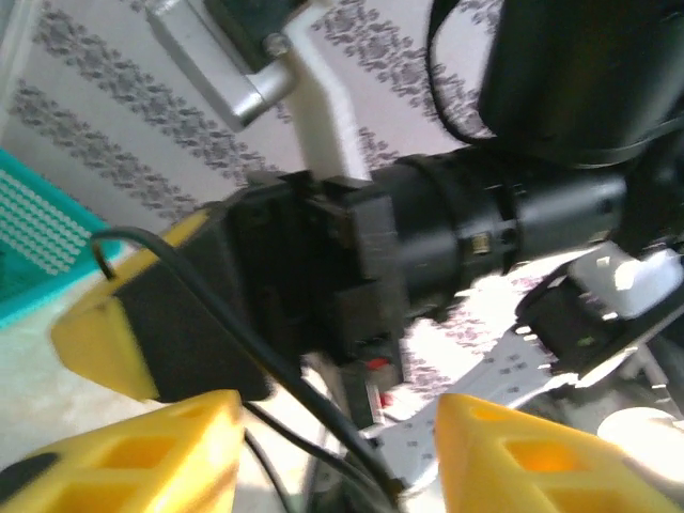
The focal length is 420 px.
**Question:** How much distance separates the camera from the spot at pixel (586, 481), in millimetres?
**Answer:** I'd estimate 59 millimetres.

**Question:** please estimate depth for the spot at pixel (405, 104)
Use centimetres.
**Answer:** Looks like 62.1 centimetres.

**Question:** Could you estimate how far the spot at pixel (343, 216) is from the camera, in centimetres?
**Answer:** It's roughly 10.3 centimetres from the lens.

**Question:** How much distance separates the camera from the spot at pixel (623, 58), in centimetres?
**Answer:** The depth is 10.6 centimetres.

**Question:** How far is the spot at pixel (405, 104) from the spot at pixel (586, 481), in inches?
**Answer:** It's about 24.6 inches.

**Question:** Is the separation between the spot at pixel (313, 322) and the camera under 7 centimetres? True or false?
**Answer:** false

